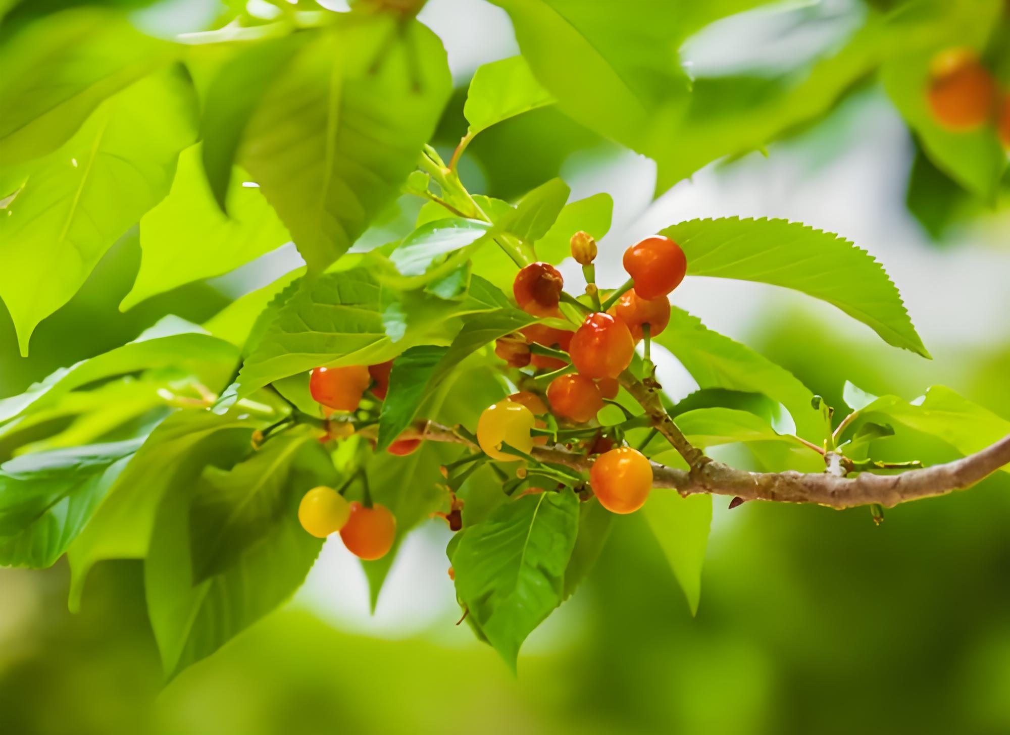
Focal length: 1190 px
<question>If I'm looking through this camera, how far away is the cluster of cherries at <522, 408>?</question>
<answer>Roughly 32.4 centimetres</answer>
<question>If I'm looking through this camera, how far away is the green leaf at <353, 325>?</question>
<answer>Roughly 31.0 centimetres</answer>
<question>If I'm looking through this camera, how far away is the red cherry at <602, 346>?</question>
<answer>Roughly 29.4 centimetres</answer>
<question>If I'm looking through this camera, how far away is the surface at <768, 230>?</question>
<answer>Roughly 30.7 centimetres</answer>
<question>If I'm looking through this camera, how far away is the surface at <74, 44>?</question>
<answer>Roughly 24.9 centimetres</answer>
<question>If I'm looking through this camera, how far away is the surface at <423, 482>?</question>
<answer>Roughly 43.0 centimetres</answer>
